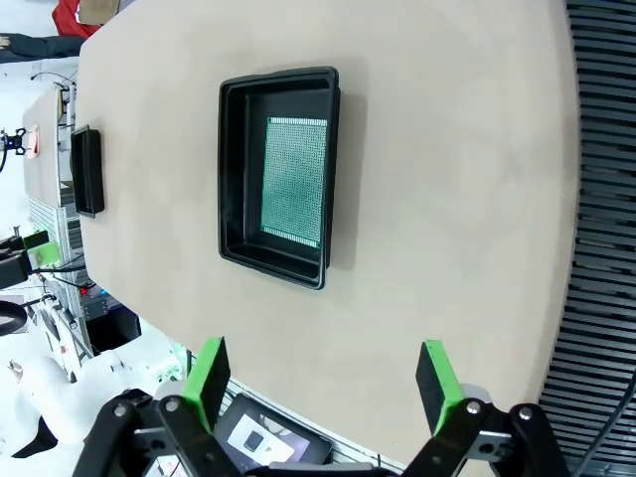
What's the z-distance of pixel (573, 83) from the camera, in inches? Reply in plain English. In this image, the depth of pixel (573, 83) is roughly 7.2 in.
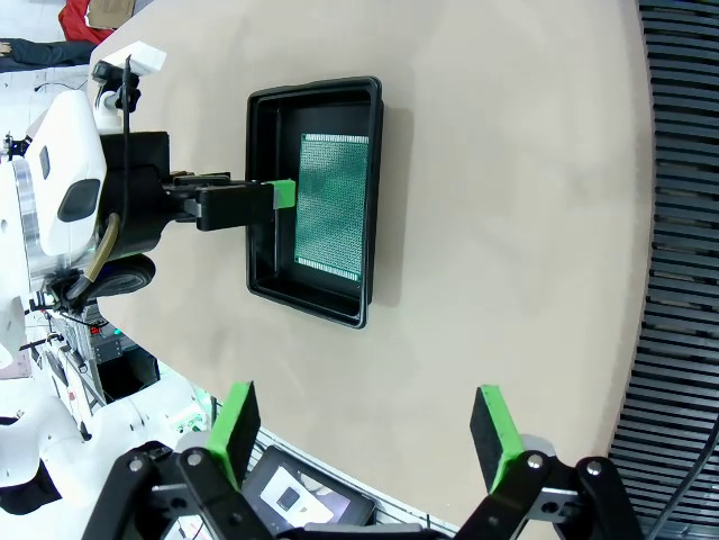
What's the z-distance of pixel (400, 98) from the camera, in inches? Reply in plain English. In this image, the depth of pixel (400, 98) is roughly 11.2 in.
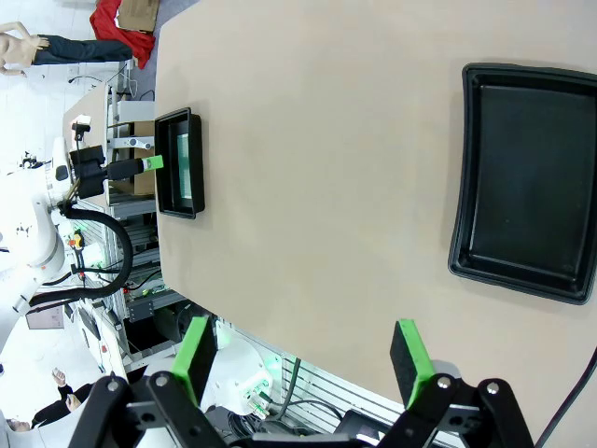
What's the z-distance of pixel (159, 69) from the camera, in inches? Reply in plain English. In this image, the depth of pixel (159, 69) is roughly 24.2 in.
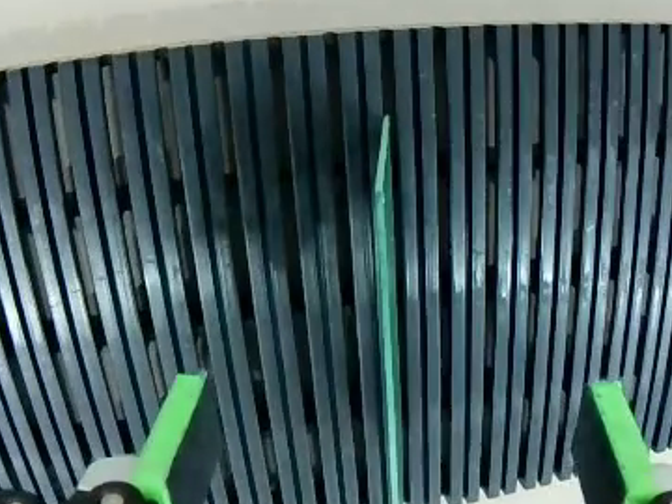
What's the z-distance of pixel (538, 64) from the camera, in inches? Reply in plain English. In this image, the depth of pixel (538, 64) is roughly 7.7 in.
